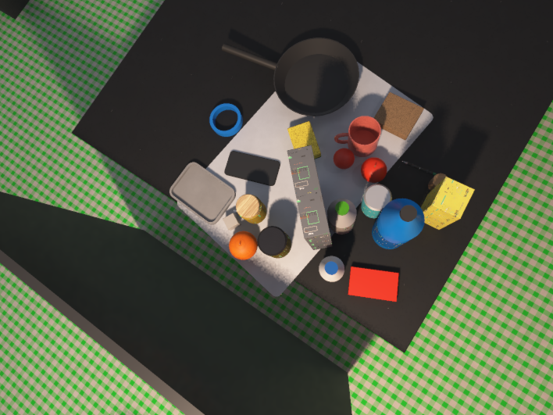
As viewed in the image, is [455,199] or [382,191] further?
[382,191]

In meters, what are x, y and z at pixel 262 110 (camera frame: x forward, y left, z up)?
(1.185, 0.042, 0.285)

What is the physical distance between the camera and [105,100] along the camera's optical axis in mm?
1272

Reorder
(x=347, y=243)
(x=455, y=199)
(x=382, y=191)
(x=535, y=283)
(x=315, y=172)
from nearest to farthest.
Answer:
1. (x=315, y=172)
2. (x=455, y=199)
3. (x=382, y=191)
4. (x=347, y=243)
5. (x=535, y=283)

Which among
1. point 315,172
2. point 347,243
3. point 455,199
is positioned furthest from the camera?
point 347,243

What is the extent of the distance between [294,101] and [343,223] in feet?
1.417

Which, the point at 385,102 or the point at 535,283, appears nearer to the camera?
the point at 385,102

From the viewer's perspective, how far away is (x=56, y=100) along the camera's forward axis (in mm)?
2274

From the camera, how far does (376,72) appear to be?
3.790 feet

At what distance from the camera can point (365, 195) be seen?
97.4 centimetres

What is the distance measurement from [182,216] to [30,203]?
2.759 ft

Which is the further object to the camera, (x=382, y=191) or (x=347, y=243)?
(x=347, y=243)

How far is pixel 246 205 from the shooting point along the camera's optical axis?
1.030 m

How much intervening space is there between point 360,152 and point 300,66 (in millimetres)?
330

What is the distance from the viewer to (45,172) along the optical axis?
7.219 ft

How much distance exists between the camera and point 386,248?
1.065 meters

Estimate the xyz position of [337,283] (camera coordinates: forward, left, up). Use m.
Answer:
(1.067, -0.161, -0.198)

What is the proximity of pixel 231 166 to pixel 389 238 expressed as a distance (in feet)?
1.645

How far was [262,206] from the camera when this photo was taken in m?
1.063

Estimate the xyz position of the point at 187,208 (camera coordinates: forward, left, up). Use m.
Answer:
(1.150, 0.254, -0.002)

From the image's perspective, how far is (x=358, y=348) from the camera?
1.805m

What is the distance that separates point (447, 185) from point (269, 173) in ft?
1.547

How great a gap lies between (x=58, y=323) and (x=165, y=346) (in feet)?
4.877
